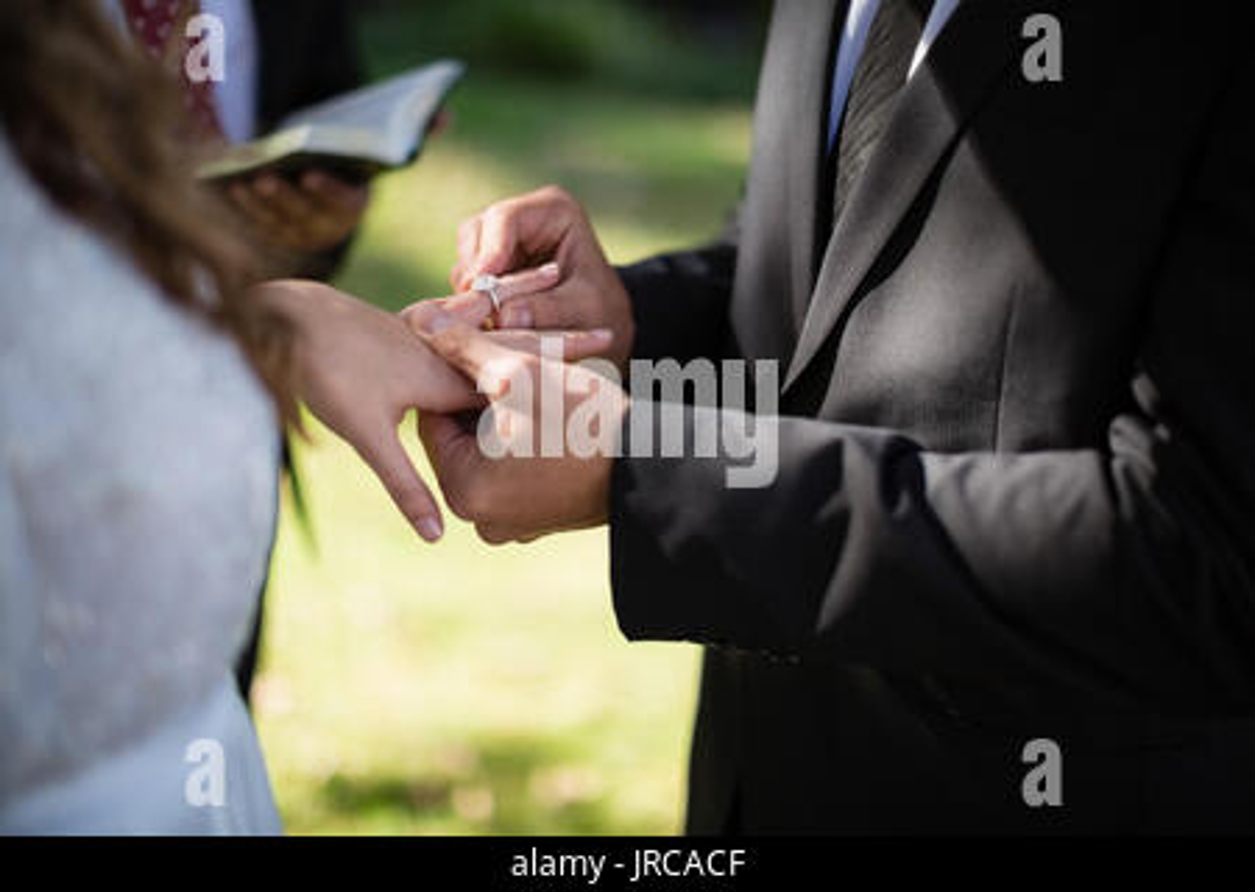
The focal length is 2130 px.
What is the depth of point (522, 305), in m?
1.22
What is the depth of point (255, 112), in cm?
166.8
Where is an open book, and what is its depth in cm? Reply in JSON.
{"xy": [350, 129], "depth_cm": 141.8}
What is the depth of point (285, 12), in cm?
166.6
